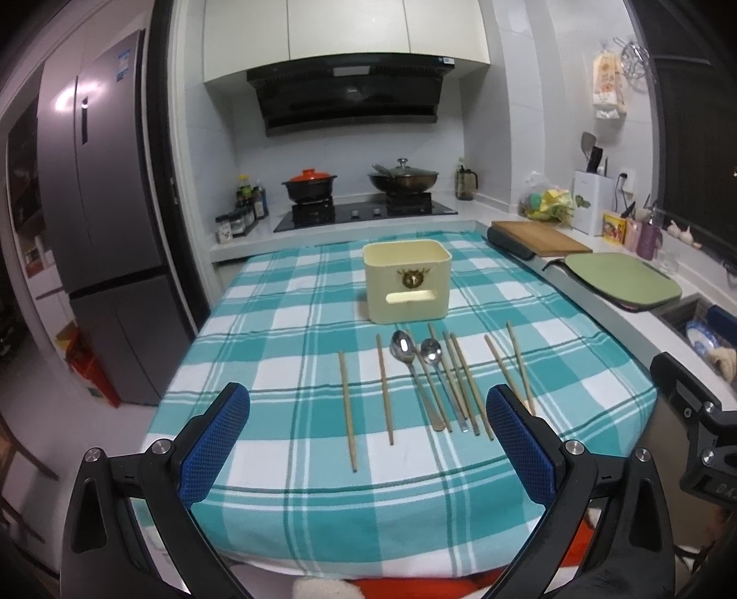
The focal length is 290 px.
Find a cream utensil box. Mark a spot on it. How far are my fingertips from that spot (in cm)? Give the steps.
Where the fingertips would meet: at (365, 379), depth ≈ 13.1 cm
Cream utensil box: at (408, 275), depth ≈ 49.2 cm
Ahead = object depth − fingertip depth = 49.2 − 13.1 = 36.1 cm
Right of the fingertips ≈ 7.4 cm
Down from the fingertips ≈ -8.6 cm
Distance = √(ahead² + right² + down²) = √(36.1² + 7.4² + (-8.6)²) = 37.8 cm
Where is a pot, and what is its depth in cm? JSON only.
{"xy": [400, 179], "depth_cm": 107.5}
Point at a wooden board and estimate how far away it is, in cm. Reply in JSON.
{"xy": [541, 237], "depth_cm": 71.2}
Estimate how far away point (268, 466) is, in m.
0.289
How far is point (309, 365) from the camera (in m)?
0.454
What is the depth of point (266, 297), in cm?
68.5
